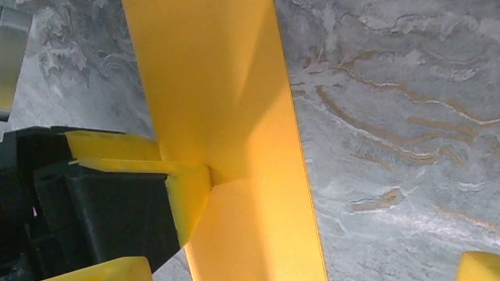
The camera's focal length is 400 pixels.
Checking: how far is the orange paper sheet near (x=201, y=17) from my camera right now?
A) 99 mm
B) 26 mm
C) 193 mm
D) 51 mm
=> C)
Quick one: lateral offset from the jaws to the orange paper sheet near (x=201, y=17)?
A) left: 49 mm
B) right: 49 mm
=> A)
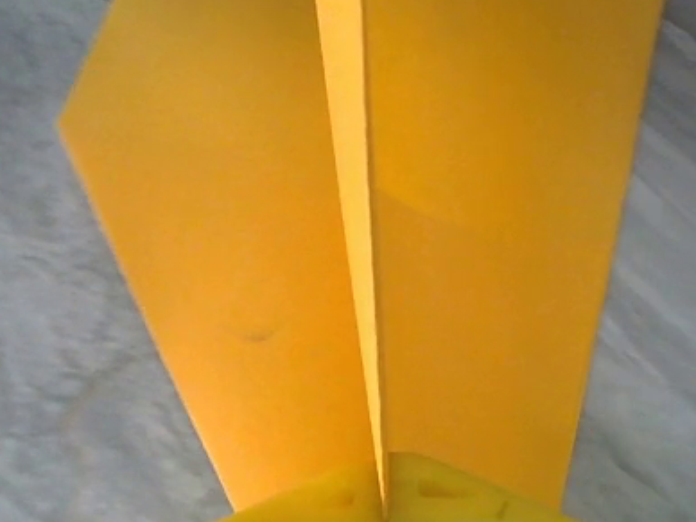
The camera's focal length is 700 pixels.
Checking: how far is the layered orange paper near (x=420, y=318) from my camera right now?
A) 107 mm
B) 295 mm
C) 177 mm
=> A)
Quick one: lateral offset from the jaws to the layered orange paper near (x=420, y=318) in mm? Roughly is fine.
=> right: 6 mm
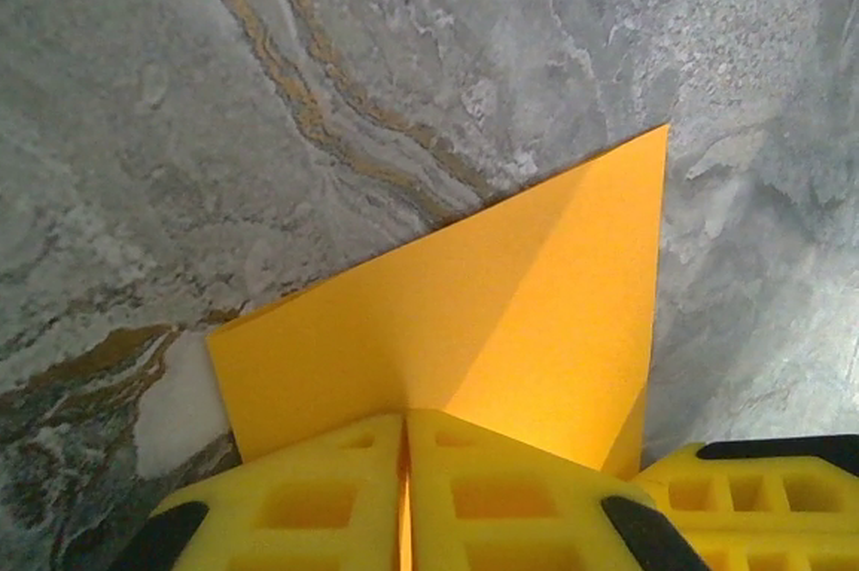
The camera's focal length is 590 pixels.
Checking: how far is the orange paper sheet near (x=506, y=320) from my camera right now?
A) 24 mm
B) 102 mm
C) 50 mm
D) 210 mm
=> B)
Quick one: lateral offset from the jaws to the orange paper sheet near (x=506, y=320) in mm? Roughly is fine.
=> right: 19 mm
